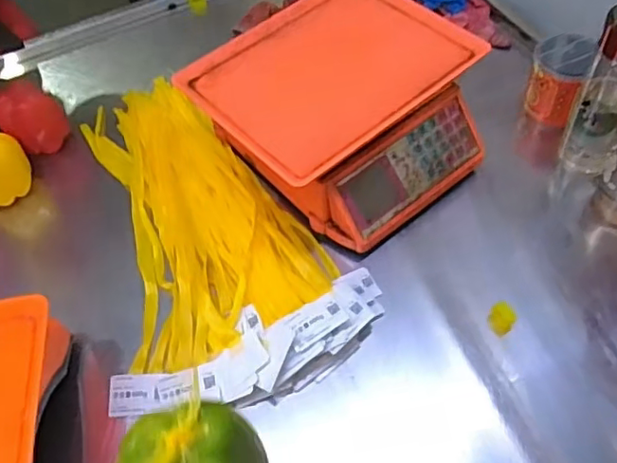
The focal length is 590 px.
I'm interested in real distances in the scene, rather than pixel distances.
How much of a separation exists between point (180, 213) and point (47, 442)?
0.948ft

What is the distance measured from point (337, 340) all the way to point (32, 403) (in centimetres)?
28.1

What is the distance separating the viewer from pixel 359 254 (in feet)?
2.230

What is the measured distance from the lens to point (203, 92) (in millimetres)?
698

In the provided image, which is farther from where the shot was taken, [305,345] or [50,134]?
[50,134]

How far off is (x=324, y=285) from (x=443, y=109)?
254 mm

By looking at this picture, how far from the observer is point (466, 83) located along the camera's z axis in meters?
0.935

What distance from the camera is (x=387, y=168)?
676 millimetres

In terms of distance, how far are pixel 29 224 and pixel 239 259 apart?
0.328 metres

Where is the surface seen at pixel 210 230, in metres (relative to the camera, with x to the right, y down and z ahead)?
(-0.116, -0.002, 0.703)

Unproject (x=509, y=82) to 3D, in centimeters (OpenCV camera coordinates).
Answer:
(31.4, -23.3, 91.6)

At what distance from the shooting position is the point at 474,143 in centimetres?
71.8

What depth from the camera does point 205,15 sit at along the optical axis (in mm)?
965

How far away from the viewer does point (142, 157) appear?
79.4 centimetres

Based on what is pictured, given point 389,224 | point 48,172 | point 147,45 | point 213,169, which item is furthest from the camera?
point 147,45

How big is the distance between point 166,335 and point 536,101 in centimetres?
55.6

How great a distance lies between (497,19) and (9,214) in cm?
77.1

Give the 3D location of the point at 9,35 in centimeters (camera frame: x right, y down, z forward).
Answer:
(-45.0, -29.5, 89.7)

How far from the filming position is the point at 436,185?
0.701 meters

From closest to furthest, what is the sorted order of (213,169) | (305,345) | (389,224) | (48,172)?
(305,345), (389,224), (213,169), (48,172)

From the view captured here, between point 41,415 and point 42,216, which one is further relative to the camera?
point 42,216

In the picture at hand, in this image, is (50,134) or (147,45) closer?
(50,134)

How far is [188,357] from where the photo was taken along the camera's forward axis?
612 millimetres
